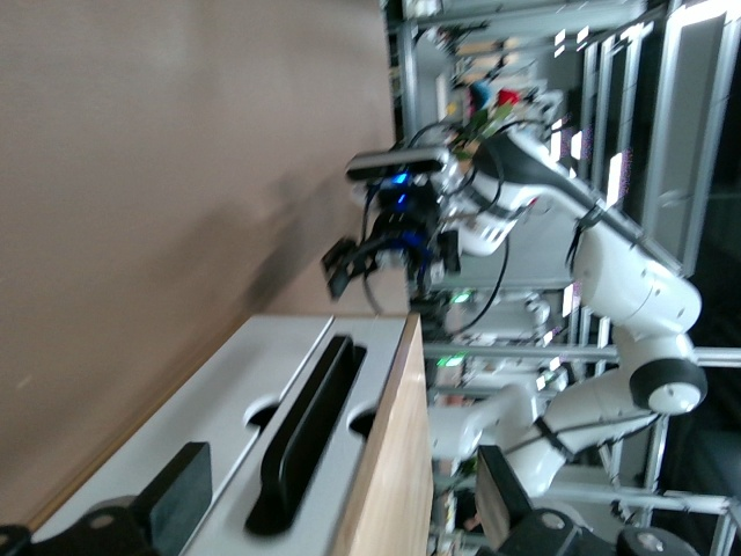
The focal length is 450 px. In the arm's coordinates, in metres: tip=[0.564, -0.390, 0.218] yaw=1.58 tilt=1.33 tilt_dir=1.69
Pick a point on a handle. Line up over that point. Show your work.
Handle: at (305, 436)
Spot straight below the gripper: left of the picture
Error right in the picture ≈ 0.134 m
Error up in the picture ≈ -0.041 m
Picture right, in the arm's axes = (cos(yaw), sin(yaw)) = (cos(1.58), sin(1.58)) = (-0.009, 1.000)
Picture up, in the arm's axes = (-sin(yaw), cos(yaw)) = (-1.000, -0.009)
Move = error right × picture right + error up × picture up = 0.134 × (-0.009, 1.000) + (-0.041) × (-1.000, -0.009) = (0.040, 0.134) m
Target = tip + move = (0.564, -0.390) + (0.040, 0.134) = (0.604, -0.256) m
Length of the move = √(0.040² + 0.134²) = 0.140 m
Lined up before moving (within 0.02 m)? 0.140 ≥ 0.02, so no
